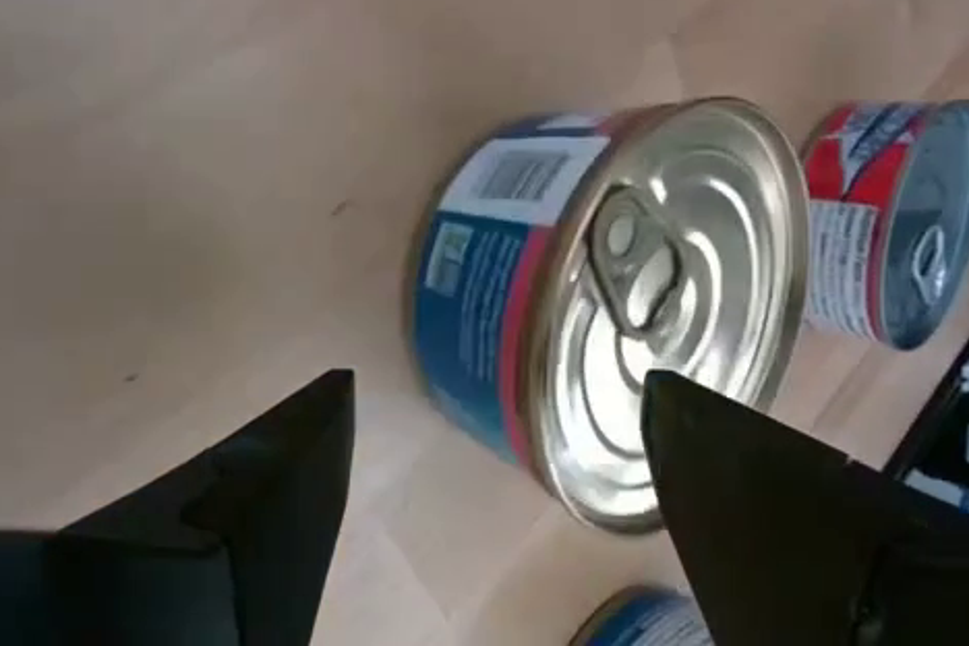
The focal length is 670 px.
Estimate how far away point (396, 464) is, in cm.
14.1
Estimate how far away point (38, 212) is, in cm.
9.2
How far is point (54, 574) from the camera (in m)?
0.038
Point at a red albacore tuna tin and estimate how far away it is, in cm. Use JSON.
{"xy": [897, 152], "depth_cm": 20.6}
